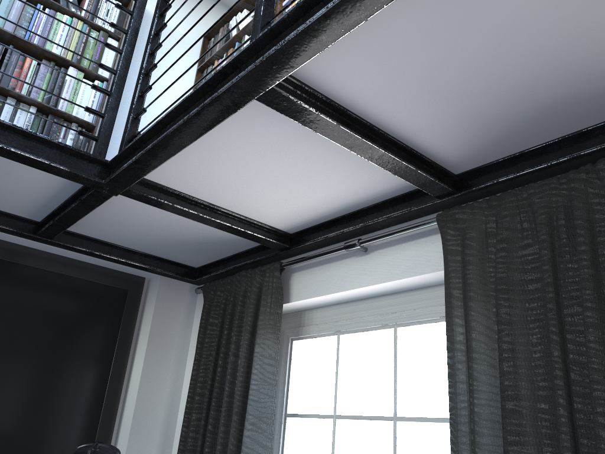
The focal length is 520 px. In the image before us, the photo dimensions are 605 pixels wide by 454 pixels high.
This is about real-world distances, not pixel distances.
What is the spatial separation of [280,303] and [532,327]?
1.18 meters

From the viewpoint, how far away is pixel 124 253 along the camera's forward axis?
281 cm

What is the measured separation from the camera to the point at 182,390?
287 centimetres

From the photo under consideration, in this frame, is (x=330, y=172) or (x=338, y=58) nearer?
(x=338, y=58)

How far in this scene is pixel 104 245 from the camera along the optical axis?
275 centimetres

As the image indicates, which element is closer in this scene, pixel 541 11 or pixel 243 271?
pixel 541 11

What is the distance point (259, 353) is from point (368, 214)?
768 millimetres

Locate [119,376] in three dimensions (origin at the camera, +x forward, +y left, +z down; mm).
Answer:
(2784, 973, 908)

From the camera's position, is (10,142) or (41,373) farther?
(41,373)

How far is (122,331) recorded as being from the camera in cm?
286

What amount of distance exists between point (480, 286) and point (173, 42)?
271cm

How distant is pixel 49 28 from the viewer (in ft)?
8.63

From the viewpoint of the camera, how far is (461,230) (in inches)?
66.3

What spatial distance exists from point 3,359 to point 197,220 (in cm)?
120

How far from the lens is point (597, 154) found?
146 cm

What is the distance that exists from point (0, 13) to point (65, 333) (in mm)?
1589

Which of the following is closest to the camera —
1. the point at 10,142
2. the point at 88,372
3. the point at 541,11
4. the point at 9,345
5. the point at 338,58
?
the point at 541,11

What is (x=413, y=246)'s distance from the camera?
194 cm

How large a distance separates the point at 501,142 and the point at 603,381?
2.34 feet

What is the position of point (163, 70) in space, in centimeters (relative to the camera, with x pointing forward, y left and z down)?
(336, 89, -87)

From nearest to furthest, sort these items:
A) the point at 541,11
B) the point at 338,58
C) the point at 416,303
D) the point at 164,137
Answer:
the point at 541,11 → the point at 338,58 → the point at 164,137 → the point at 416,303

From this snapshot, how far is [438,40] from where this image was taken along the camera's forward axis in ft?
3.98

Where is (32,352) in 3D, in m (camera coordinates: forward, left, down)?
(2.55, 1.32, 0.71)
